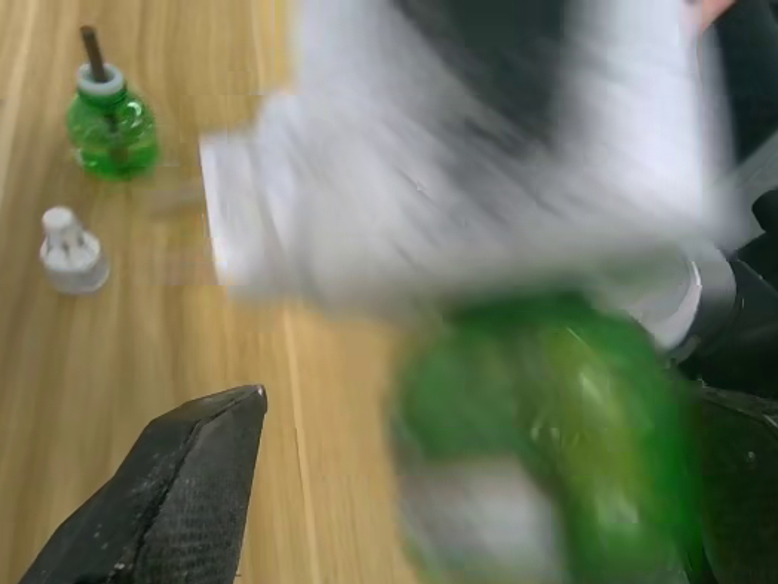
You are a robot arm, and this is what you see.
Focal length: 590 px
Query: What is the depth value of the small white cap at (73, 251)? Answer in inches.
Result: about 10.8 in
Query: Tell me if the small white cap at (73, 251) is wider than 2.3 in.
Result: no
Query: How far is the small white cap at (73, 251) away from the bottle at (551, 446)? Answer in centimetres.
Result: about 27.1 cm
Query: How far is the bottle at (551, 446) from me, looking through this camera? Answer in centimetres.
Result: about 8.2 cm
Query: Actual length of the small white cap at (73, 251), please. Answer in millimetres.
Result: about 46 mm
